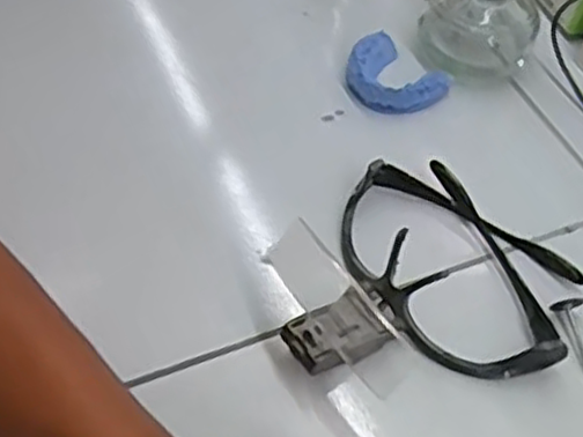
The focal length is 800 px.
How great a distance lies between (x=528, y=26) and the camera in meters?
0.50

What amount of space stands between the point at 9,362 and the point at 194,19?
1.406 feet

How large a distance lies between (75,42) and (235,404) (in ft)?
1.45

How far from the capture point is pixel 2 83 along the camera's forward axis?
0.73 m

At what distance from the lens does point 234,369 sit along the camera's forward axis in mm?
386

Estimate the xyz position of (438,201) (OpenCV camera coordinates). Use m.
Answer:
(0.081, -0.010, 0.443)

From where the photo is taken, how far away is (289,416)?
0.39m

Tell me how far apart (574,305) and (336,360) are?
0.13 metres

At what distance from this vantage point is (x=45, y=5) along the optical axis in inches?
26.70

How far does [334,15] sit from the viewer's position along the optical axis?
658 millimetres

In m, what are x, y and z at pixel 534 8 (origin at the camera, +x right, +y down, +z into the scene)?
(0.154, -0.134, 0.499)

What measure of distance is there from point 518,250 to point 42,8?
462 millimetres

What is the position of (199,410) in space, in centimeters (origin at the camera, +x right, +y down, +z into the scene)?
(-4.3, 8.8, 38.1)

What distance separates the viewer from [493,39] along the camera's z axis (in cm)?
49.4

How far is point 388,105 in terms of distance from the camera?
484 millimetres

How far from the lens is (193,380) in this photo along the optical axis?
38.1cm
